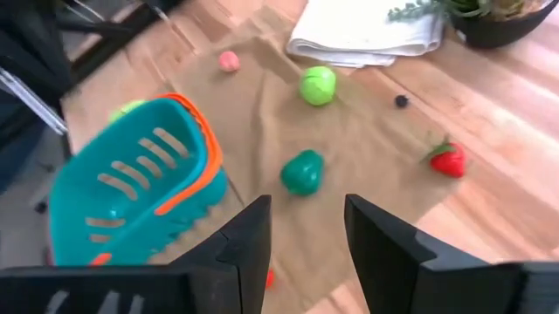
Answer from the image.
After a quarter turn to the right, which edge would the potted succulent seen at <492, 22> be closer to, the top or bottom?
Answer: bottom
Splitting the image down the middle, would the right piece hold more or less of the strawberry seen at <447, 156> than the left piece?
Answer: more
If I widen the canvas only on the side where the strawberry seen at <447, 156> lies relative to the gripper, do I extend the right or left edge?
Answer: right
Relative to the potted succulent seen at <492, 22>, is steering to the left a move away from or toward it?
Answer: away from
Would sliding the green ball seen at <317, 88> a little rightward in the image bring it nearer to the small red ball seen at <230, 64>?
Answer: no
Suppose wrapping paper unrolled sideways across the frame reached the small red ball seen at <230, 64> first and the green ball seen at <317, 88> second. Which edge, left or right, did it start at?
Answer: left
